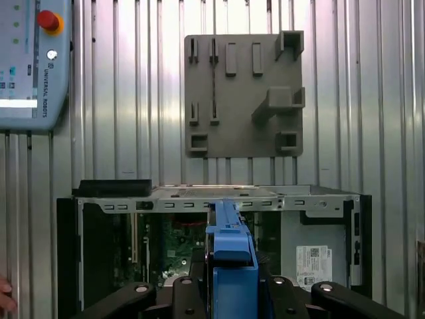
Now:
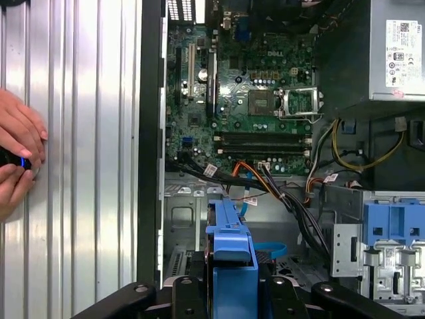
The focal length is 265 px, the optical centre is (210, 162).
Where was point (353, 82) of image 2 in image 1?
hidden
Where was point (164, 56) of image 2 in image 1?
[81, 299]
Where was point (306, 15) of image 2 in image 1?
hidden
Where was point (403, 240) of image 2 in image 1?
out of view
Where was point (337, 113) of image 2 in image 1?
hidden
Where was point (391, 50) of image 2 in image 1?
[302, 275]
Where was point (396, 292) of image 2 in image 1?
out of view
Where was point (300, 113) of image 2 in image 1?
hidden
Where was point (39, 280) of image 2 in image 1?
out of view
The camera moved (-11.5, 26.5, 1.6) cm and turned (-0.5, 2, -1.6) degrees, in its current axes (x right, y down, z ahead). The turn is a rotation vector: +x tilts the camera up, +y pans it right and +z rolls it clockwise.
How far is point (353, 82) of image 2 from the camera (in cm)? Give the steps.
Match in image 1: hidden, so can't triangulate
Estimated depth: about 33.3 cm
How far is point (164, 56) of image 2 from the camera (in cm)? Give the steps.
Match in image 1: (81, 299)
Lens distortion: small
With the camera's turn undone = (81, 299) rotated by (0.5, -2, 1.6) degrees = (66, 295)
Disparity in y = 295 - 56 = 239 px
Pixels from centre = 295 - 162 = 133 px
Depth = (focal length * move down - pixels from centre * move ahead) / disparity = (265 * 26.5 - 133 * 1.6) / 239 = (7022.5 - 212.8) / 239 = 6809.7 / 239 = 28.5 cm
